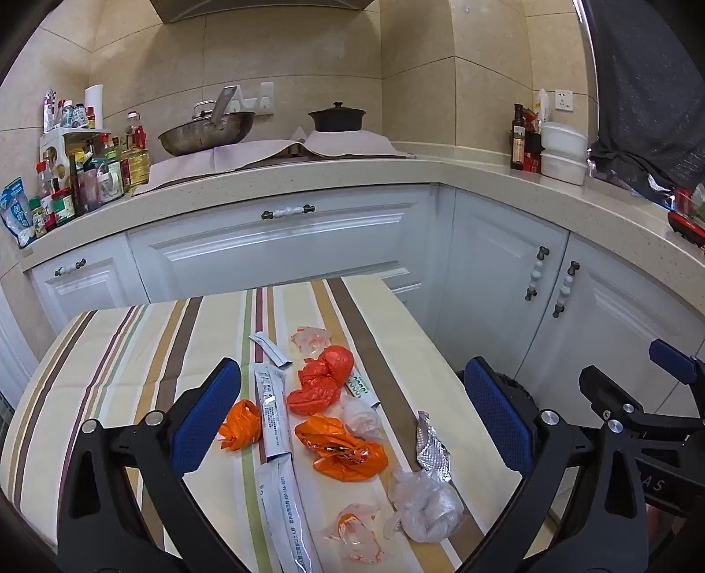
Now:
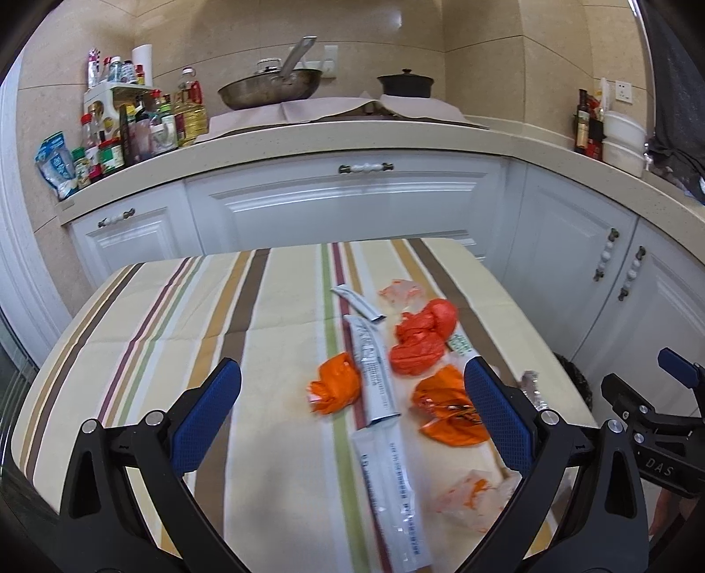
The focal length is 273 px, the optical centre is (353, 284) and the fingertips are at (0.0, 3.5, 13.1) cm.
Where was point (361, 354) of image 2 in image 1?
[262, 399]
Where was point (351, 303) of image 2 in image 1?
[264, 349]
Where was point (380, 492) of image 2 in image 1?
[274, 517]
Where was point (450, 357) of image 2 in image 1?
[343, 400]
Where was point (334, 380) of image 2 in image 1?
[235, 423]
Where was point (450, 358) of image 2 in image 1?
[343, 400]
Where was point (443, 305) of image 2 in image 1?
[335, 352]
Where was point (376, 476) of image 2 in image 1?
[270, 503]
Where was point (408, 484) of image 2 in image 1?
[297, 512]
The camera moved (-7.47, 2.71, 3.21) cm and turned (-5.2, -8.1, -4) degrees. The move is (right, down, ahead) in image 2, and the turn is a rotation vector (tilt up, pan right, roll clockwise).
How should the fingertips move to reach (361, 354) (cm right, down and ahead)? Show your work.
Same point in image 1: (262, 399)
Lens distortion: too large to triangulate
Depth by eye ≈ 25.1 cm
Right of the camera = (x - centre x) * depth / focal length = (361 - 353) * 25.1 / 273 = 0.7 cm
Down from the camera = (y - centre y) * depth / focal length = (354 - 284) * 25.1 / 273 = 6.4 cm
Offset = (right, down, depth) - fingertips = (0.7, 6.4, 25.1) - (0.0, 3.5, 13.1) = (0.7, 2.9, 12.0) cm
Is that point where the fingertips would close? no
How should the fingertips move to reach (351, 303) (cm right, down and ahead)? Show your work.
Same point in image 1: (264, 349)
Lens distortion: too large to triangulate
Depth by eye ≈ 34.6 cm
Right of the camera = (x - centre x) * depth / focal length = (351 - 353) * 34.6 / 273 = -0.3 cm
Down from the camera = (y - centre y) * depth / focal length = (303 - 284) * 34.6 / 273 = 2.4 cm
Offset = (right, down, depth) - fingertips = (-0.3, 2.4, 34.6) - (0.0, 3.5, 13.1) = (-0.3, -1.1, 21.5) cm
Is that point where the fingertips would close? no
